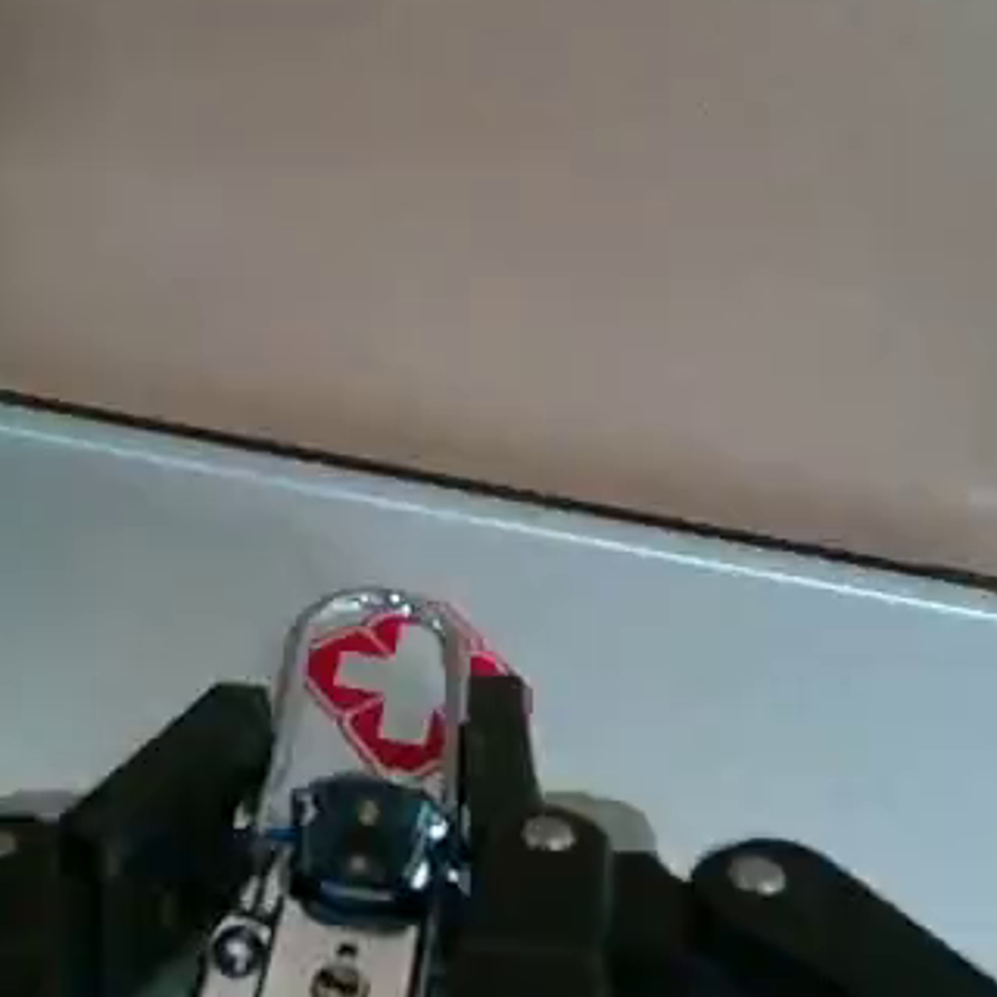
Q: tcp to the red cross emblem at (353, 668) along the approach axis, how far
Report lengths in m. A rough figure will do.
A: 0.02 metres
